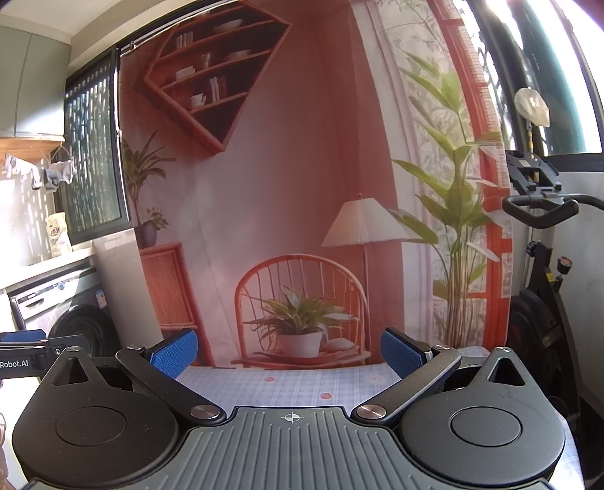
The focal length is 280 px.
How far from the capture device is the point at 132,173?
0.84 metres

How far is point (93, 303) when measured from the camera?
130.0 centimetres

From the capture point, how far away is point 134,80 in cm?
75.6

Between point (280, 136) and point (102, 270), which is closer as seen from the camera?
point (280, 136)

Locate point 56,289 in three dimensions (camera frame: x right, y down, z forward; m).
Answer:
(-1.180, 0.134, 1.058)

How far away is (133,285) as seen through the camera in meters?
1.40

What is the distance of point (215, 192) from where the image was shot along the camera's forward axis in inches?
31.53

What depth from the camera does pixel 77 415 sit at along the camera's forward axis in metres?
0.04

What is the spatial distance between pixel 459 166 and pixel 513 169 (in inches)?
9.29

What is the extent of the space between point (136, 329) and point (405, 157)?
5.263 ft

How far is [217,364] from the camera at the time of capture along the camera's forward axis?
0.95m

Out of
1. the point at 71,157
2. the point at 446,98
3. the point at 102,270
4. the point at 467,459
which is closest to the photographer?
the point at 467,459

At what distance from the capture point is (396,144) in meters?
0.68

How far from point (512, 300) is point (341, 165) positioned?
803 mm

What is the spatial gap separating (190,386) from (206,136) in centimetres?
75.0

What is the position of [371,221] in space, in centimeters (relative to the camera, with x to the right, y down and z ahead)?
(22.2, -11.2, 74.6)

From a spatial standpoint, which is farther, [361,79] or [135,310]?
[135,310]

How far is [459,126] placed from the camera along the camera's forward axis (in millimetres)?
632

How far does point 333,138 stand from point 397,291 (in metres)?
0.47

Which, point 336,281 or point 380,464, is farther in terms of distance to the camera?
point 336,281

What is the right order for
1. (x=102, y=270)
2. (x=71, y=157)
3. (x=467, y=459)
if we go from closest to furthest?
(x=467, y=459), (x=102, y=270), (x=71, y=157)

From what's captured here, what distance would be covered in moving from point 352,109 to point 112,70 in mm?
1669

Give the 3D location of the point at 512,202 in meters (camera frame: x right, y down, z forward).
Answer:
(0.591, -0.160, 0.563)
